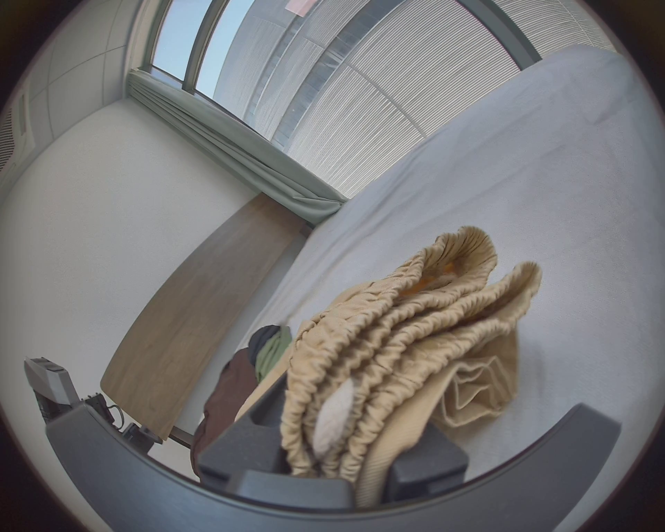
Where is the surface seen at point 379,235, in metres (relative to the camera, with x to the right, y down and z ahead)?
(0.103, -0.066, 0.372)

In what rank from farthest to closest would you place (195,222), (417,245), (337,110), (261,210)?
1. (261,210)
2. (195,222)
3. (337,110)
4. (417,245)

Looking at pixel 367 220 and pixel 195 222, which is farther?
pixel 195 222

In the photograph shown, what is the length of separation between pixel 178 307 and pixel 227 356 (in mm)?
326

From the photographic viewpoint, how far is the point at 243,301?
85.3 cm

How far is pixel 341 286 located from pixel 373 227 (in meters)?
0.174

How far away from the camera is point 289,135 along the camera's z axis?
93.7 centimetres

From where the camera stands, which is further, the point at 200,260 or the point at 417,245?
the point at 200,260

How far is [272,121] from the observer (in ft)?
2.959

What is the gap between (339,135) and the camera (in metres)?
0.862

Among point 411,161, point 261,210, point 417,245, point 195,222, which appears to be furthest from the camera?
point 261,210

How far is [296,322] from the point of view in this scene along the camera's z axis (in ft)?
1.391

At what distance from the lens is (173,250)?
75.9 centimetres

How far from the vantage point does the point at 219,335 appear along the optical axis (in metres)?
0.729

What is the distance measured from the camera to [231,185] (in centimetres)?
108.8

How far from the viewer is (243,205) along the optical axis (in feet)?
3.568

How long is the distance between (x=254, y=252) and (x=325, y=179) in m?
0.626

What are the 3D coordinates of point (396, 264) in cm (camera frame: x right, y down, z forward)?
(9.9, -0.4, 26.5)

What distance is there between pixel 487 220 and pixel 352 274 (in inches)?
9.64

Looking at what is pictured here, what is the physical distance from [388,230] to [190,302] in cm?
89.3

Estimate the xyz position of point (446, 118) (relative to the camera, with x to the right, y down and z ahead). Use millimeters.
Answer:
(560, -721, 624)

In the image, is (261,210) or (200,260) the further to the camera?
(261,210)

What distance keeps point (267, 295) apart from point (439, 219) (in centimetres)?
90.0
